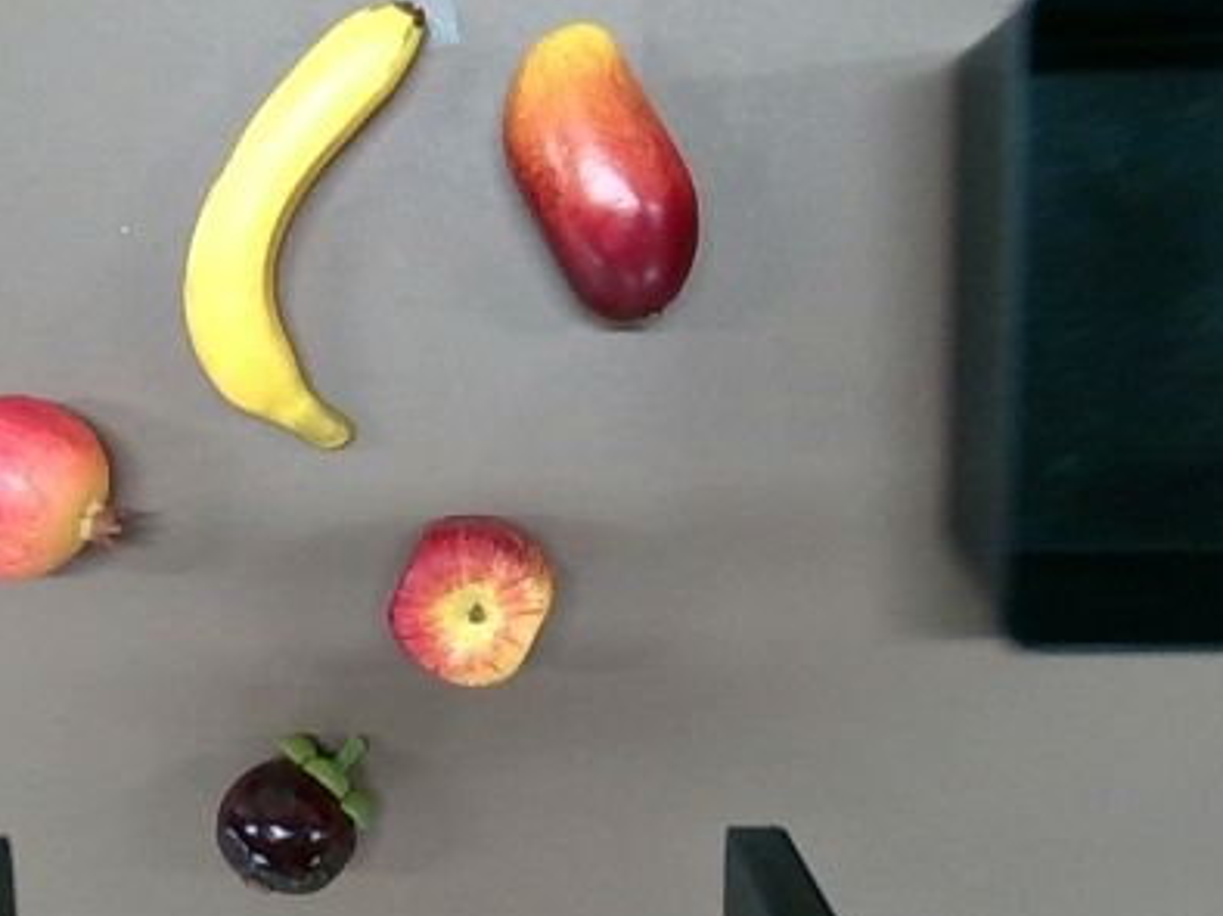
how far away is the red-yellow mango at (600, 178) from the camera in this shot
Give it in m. 0.466 m.
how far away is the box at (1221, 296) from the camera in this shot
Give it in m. 0.516 m.
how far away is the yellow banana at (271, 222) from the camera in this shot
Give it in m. 0.494 m.
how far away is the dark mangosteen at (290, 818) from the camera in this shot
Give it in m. 0.514 m.
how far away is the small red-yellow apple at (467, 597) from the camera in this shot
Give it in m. 0.488 m.
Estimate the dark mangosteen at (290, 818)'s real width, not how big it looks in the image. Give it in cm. 6.6 cm.
